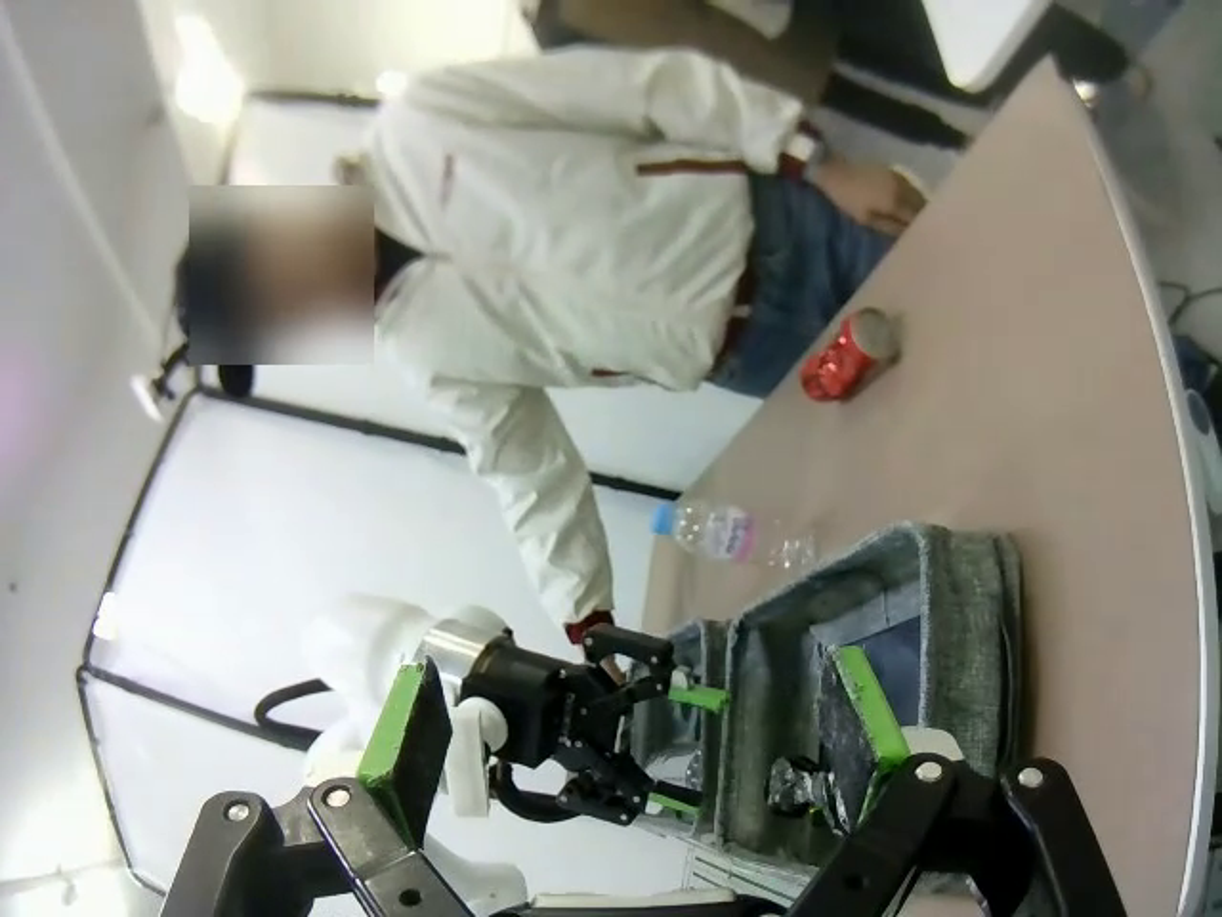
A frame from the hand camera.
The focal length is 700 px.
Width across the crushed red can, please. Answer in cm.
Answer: 4.6 cm.
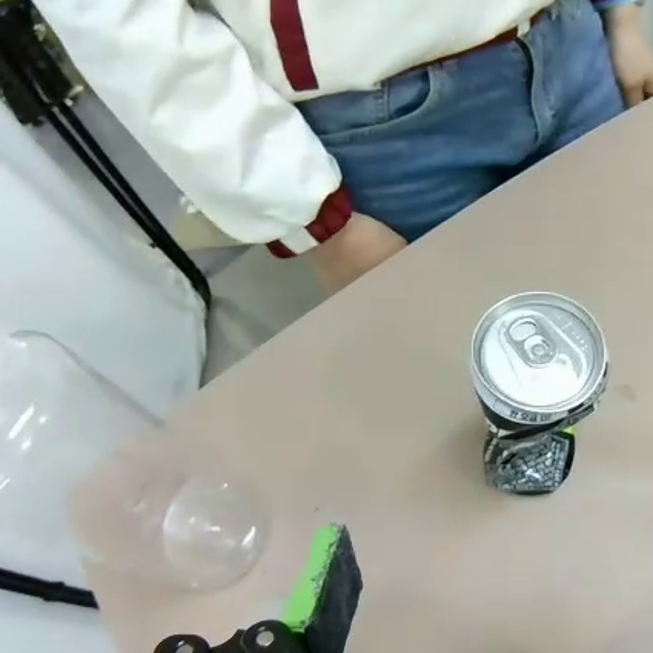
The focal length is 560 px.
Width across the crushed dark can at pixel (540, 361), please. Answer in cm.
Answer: 4.9 cm.
